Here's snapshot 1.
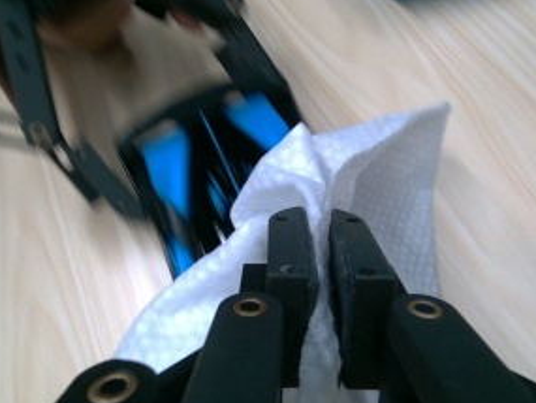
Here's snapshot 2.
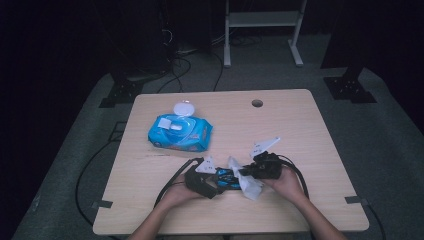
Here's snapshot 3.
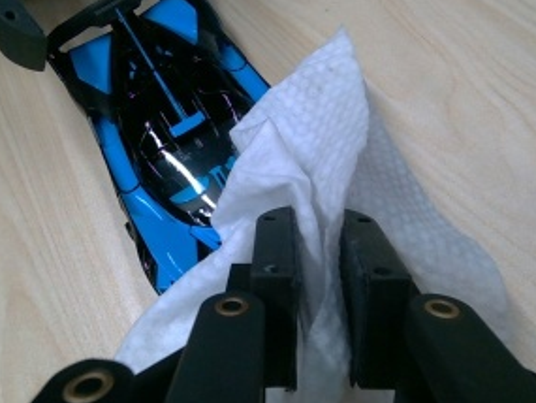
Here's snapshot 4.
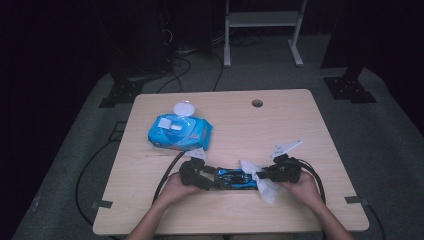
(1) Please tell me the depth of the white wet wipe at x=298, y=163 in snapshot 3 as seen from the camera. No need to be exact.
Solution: 10 cm
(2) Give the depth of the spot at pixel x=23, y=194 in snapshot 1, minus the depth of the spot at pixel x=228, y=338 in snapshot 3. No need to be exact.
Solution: 13 cm
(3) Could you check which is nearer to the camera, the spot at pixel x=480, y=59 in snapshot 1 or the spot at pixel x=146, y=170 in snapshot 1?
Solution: the spot at pixel x=146, y=170 in snapshot 1
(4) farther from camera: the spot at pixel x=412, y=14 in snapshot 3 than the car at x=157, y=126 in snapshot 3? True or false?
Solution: true
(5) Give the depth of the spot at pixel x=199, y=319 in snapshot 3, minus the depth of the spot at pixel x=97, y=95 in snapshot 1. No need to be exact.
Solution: -15 cm
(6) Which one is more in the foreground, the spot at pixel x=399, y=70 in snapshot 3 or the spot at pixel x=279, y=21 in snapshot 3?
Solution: the spot at pixel x=399, y=70 in snapshot 3
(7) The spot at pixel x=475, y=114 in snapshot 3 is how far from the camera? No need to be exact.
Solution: 15 cm
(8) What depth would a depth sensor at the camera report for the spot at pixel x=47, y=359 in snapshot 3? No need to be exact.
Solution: 14 cm
